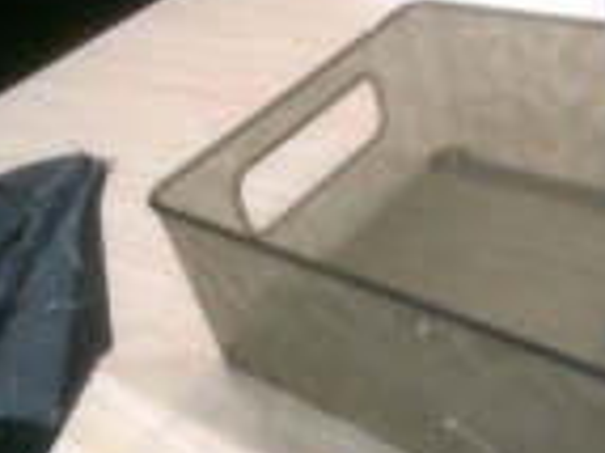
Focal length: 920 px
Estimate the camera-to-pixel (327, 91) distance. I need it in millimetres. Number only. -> 353
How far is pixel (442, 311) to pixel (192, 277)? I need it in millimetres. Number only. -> 116
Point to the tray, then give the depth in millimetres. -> (408, 243), 376 mm
